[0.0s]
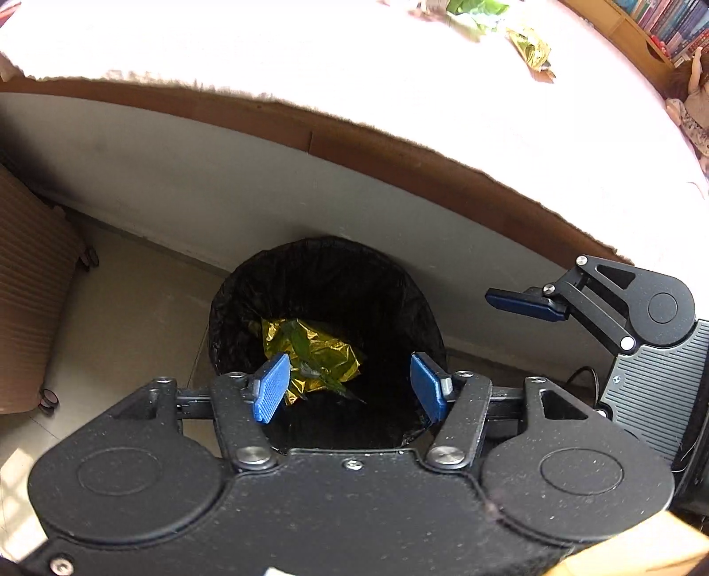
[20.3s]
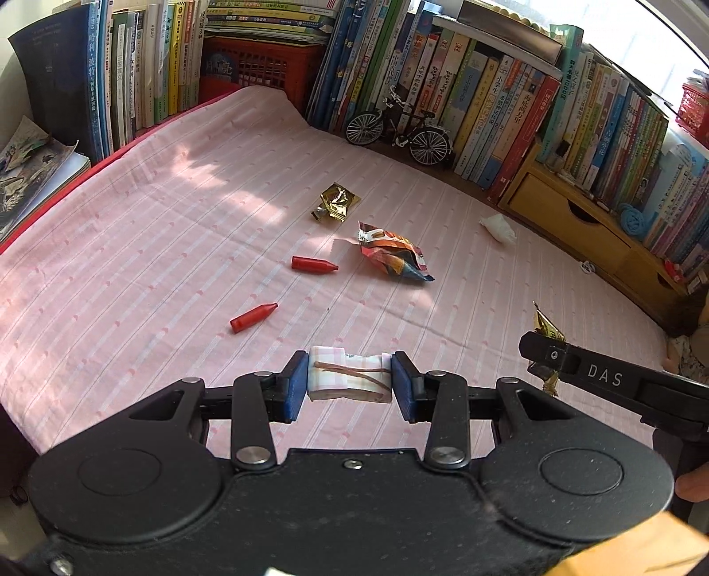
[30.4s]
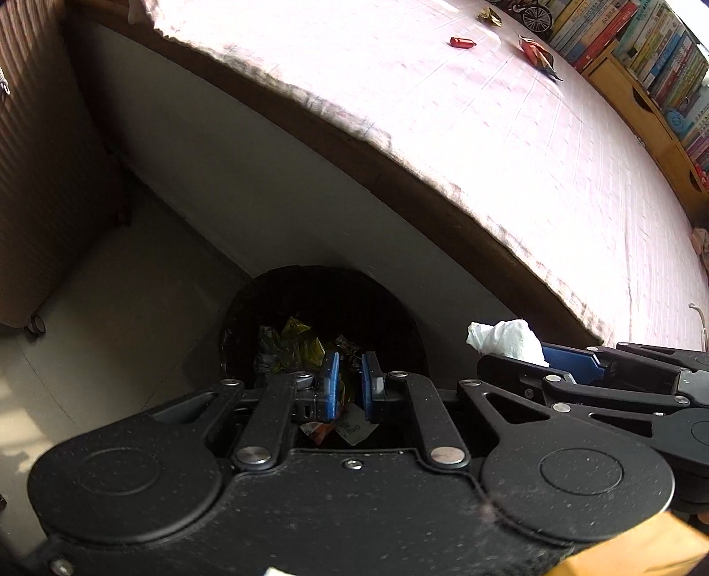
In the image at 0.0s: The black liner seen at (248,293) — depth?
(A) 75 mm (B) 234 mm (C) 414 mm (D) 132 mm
C
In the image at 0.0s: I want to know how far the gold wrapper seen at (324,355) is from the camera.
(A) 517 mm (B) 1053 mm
A
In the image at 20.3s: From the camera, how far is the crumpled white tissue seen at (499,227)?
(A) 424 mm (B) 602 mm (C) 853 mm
A
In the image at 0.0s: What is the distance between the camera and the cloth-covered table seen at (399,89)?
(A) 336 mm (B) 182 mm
B
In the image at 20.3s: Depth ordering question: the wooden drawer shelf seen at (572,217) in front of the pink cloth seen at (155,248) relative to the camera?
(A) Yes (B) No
B
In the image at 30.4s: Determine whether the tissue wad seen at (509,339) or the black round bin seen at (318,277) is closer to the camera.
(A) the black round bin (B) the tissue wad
B
